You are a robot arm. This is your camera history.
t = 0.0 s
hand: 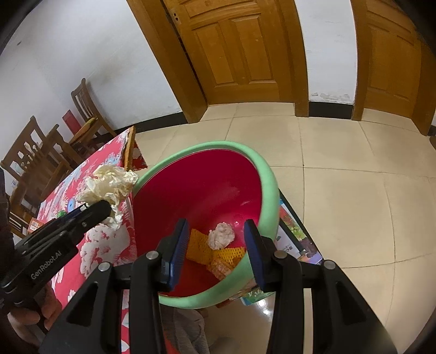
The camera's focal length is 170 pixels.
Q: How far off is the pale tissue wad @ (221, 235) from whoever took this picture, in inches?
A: 15.1
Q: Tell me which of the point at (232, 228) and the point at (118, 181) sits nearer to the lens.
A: point at (118, 181)
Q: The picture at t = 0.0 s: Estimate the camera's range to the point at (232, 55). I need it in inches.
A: 39.8
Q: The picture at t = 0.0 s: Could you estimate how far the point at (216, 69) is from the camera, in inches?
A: 45.5
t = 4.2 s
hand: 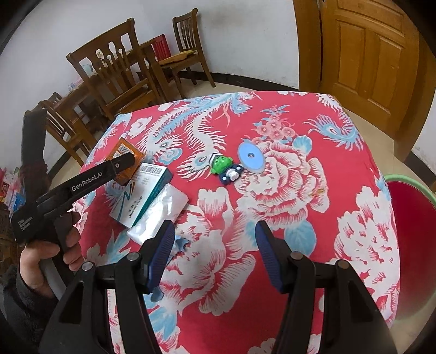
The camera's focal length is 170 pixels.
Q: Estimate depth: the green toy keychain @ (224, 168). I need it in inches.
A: 7.4
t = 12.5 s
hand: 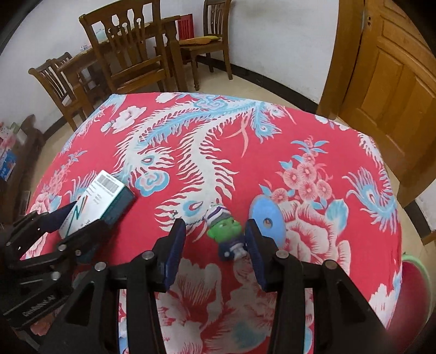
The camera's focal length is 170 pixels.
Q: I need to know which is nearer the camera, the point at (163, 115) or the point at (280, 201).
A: point at (280, 201)
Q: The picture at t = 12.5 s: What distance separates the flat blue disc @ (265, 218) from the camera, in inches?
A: 5.2
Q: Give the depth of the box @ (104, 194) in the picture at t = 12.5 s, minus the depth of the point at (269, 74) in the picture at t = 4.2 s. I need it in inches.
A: -40.0
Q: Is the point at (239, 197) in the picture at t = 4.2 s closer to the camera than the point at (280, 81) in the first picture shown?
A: yes
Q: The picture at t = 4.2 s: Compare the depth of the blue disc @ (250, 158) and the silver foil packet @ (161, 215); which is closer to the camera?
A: silver foil packet
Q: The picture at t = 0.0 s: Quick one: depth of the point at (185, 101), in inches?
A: 47.9
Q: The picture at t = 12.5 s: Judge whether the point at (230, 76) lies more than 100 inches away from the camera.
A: no
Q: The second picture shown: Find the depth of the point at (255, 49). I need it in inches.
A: 40.7
